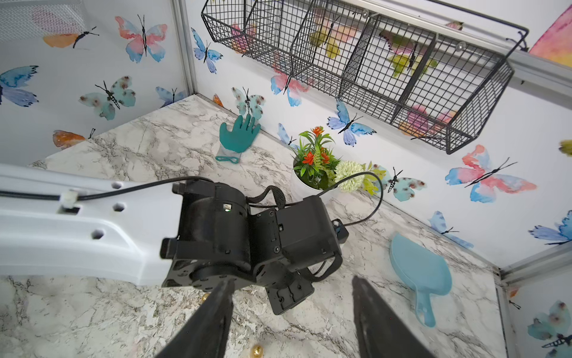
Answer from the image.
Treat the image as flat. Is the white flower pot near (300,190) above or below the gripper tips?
above
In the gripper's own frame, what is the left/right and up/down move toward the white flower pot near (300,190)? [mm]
right 28, then down 145
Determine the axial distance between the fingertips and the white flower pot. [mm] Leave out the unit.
341
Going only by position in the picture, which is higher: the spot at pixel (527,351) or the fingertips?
the fingertips
